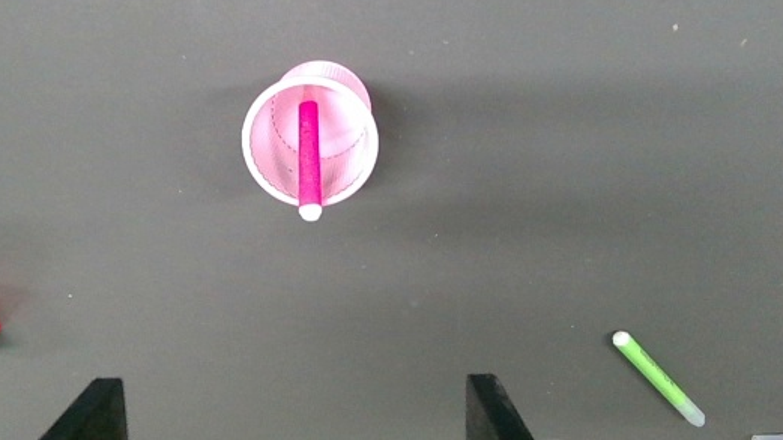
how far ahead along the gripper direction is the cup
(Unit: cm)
32.4cm
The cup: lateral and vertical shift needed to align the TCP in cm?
1.9cm to the right / 7.6cm up
